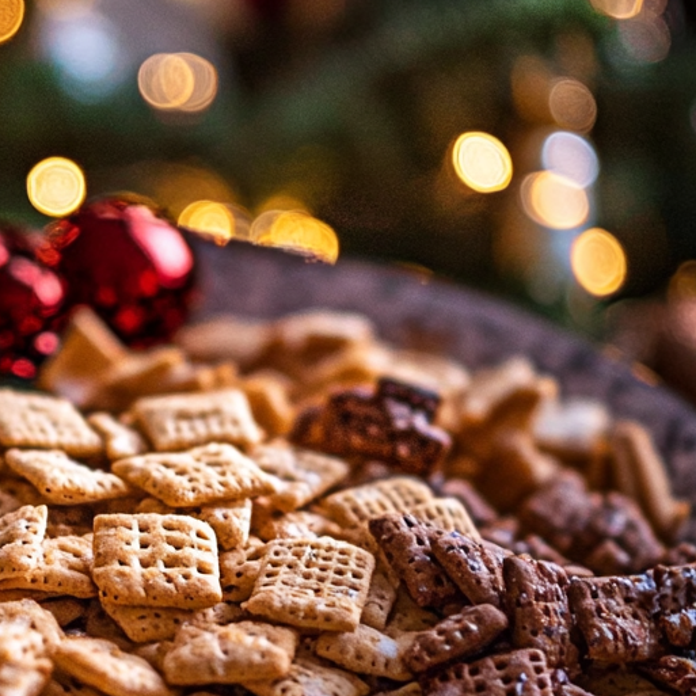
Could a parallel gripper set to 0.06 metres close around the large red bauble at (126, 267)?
Yes.
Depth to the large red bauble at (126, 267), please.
About 46.4 centimetres.
